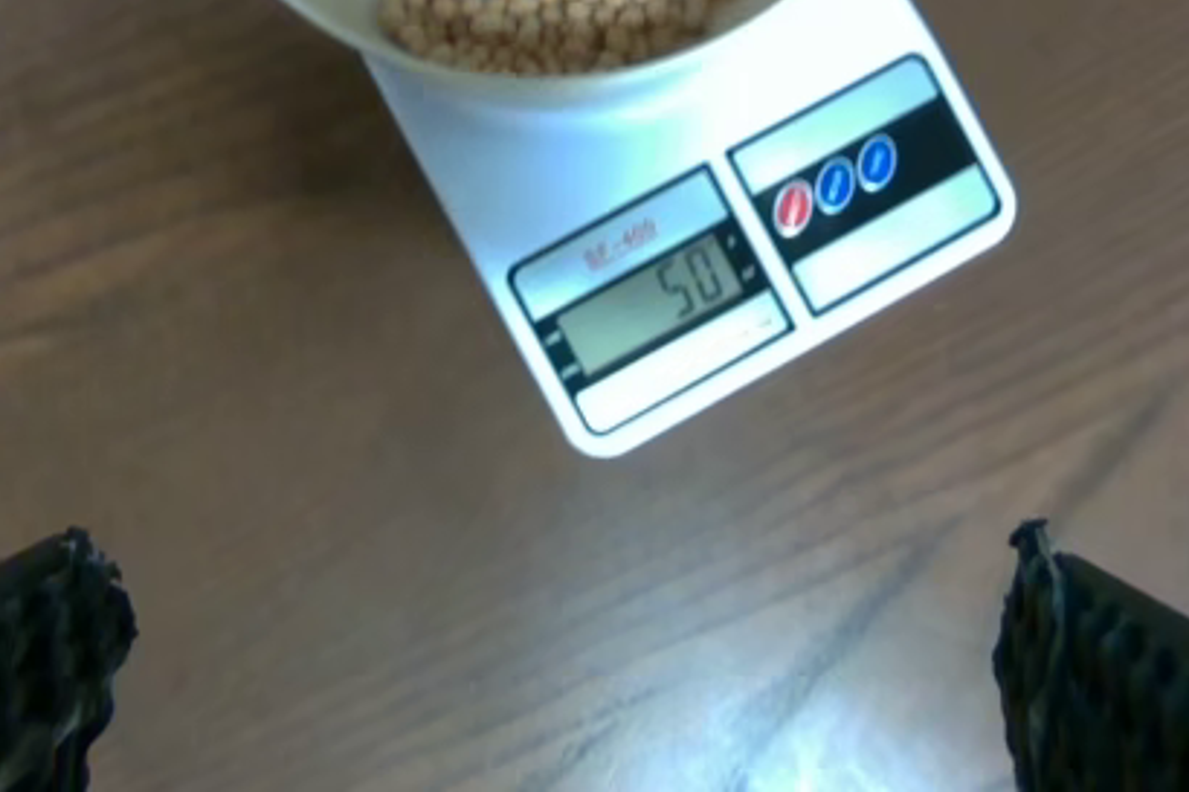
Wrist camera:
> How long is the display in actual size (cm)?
5.1 centimeters end to end.
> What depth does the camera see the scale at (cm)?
About 27.3 centimeters.
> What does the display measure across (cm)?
Looks like 2.0 centimeters.
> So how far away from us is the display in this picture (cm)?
The depth is 27.2 centimeters.
